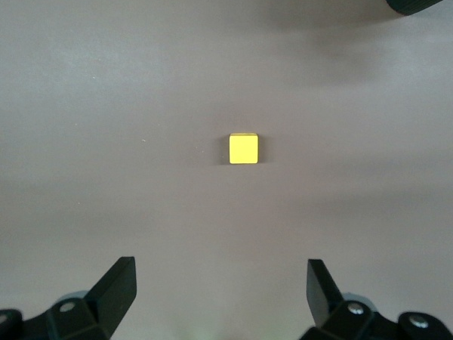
Would you say the yellow block at (244, 149) is less than 600 mm from the gripper's fingertips? yes
